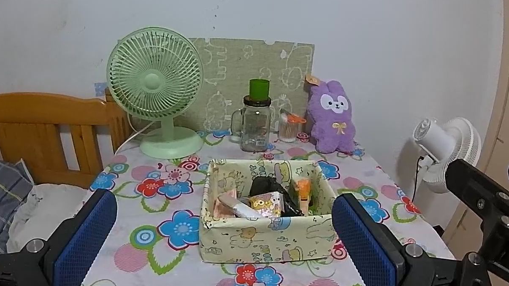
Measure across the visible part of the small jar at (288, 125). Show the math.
Physical size ≈ 9.0 cm
Endpoints: (282, 141), (294, 113)
Size in pixels = √((294 − 282)² + (141 − 113)²) = 30 px
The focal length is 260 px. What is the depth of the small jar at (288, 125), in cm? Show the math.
Distance from the camera = focal length × physical size ÷ size in pixels = 260 × 9.0 ÷ 30 = 78.0 cm
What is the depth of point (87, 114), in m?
0.76
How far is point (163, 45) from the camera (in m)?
0.51
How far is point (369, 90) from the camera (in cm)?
77.0
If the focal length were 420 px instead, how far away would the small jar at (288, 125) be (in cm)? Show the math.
Distance from the camera = focal length × physical size ÷ size in pixels = 420 × 9.0 ÷ 30 = 126.0 cm
